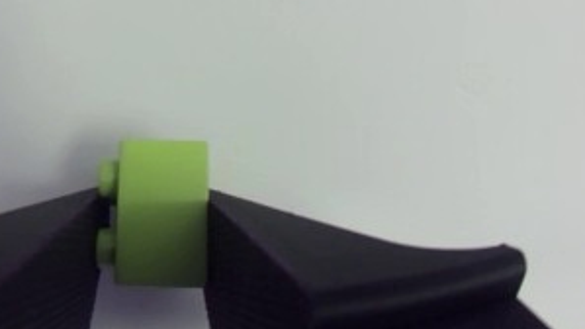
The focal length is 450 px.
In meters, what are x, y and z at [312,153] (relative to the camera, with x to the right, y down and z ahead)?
(0.006, -0.003, 0.136)

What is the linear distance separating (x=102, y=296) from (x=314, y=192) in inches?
2.64

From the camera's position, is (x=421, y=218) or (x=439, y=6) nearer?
(x=421, y=218)

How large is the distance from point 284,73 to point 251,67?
11mm

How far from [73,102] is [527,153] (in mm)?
171

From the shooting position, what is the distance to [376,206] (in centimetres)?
14.0

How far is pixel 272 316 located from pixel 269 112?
87mm

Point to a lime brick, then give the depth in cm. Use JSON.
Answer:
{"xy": [157, 214], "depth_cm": 8.7}

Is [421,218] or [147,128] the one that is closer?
[147,128]

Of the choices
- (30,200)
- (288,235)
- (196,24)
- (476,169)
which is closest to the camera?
(288,235)

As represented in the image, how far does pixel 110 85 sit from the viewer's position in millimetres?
120

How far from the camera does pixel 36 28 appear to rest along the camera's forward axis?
11.5cm

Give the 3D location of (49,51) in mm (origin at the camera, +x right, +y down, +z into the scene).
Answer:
(-72, -33, 115)

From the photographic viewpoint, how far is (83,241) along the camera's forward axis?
0.07m

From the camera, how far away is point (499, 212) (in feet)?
0.52

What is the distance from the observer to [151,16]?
0.13 meters

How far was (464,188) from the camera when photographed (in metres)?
0.15

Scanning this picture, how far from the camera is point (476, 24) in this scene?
17.2 cm
